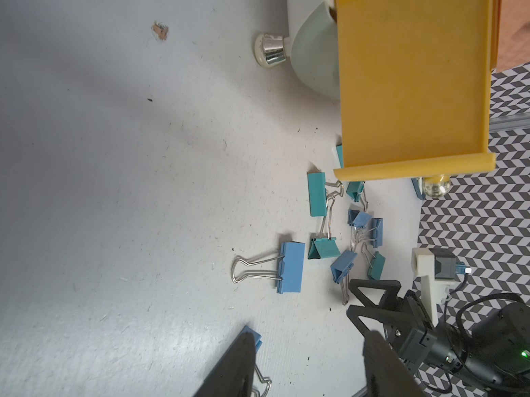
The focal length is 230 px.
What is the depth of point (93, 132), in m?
0.130
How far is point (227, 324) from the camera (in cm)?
20.6
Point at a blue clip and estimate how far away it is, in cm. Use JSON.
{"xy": [344, 263], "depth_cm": 34.6}
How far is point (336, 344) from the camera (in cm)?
36.4
